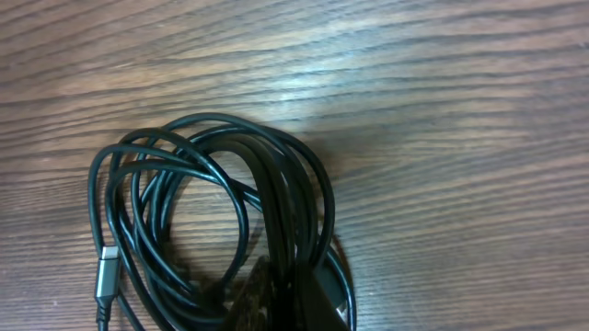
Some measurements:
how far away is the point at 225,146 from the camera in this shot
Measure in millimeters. 145 mm
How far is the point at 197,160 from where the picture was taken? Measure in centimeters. 15.3 cm
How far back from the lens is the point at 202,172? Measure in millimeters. 150 mm
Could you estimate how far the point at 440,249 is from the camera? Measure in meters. 0.152 m
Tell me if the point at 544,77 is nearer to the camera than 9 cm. Nope
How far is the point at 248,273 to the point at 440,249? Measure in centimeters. 10.3 cm
